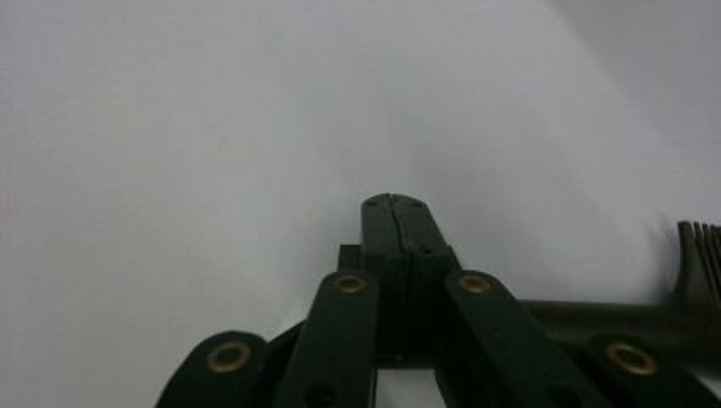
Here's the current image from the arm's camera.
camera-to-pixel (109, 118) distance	12.5cm
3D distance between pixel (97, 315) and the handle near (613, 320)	13.8cm
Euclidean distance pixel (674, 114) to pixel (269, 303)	15.8cm
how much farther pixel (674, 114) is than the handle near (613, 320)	4.9cm
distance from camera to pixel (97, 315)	10.8cm
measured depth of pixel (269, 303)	11.1cm
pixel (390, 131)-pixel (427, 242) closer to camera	pixel (427, 242)
